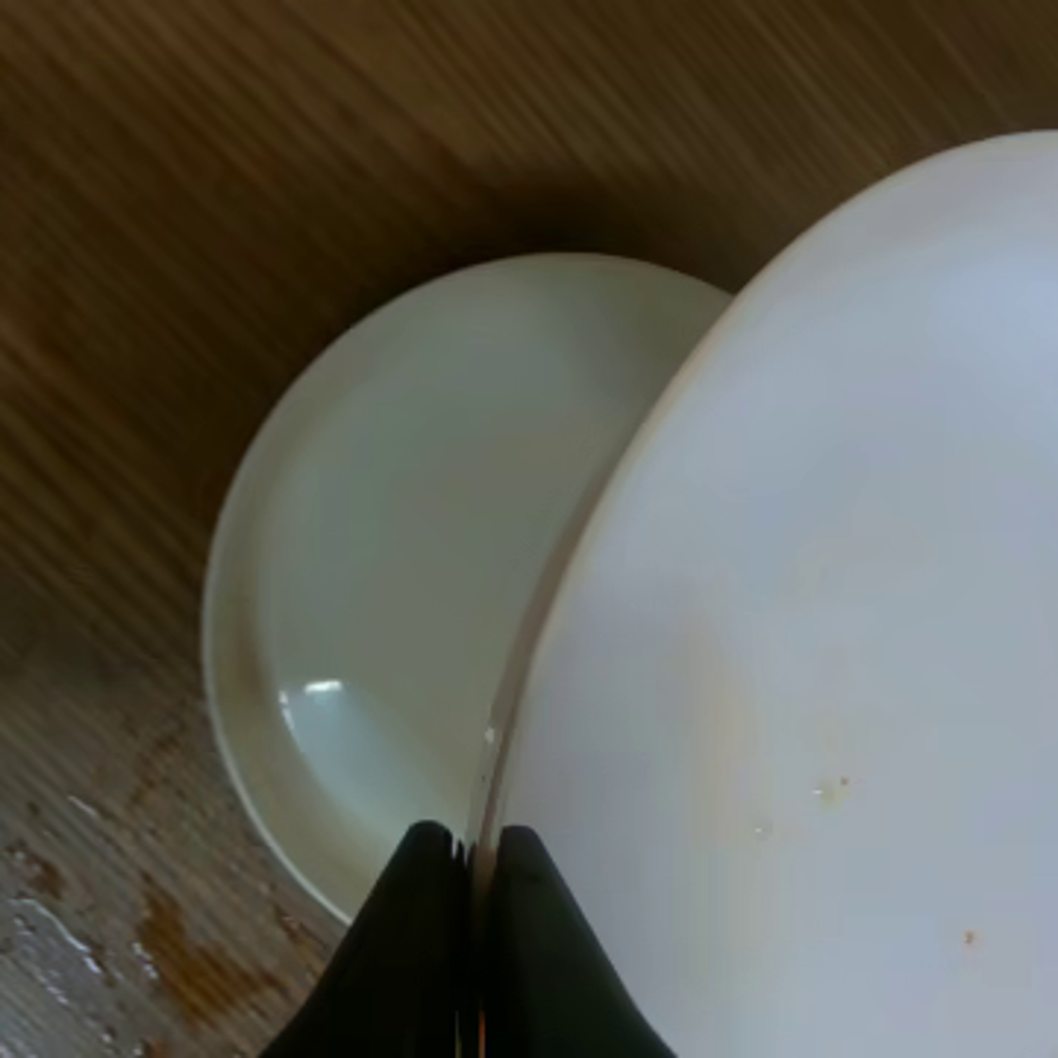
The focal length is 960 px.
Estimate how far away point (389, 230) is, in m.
0.249
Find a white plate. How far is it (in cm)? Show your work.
Pixel: (439, 445)
Opposite edges: (262, 827), (547, 257)
Size in pixels = √((547 − 262)² + (827 − 257)²) = 637 px
True size ≈ 16.1 cm
Distance = focal length × true size ÷ size in pixels = 960 × 16.1 ÷ 637 = 24.3 cm
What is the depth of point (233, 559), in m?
0.242
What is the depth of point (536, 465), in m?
0.261
